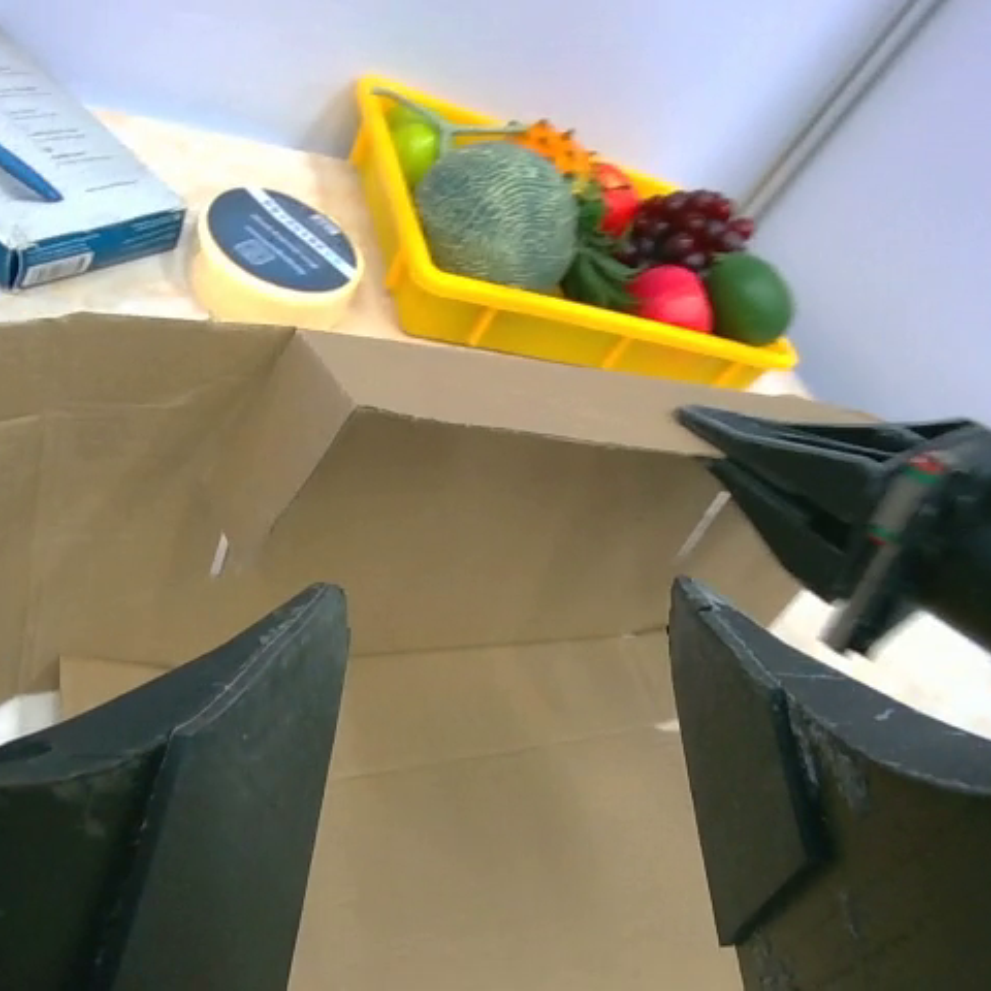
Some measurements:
If the tape roll gets towed away from the middle of the image, which side goes last, left or right? Format: JSON
Answer:
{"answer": "right"}
If you counted objects on each side of the photo's vertical midline, which side's count, right or left, would include the tape roll? Format: JSON
Answer:
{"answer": "left"}
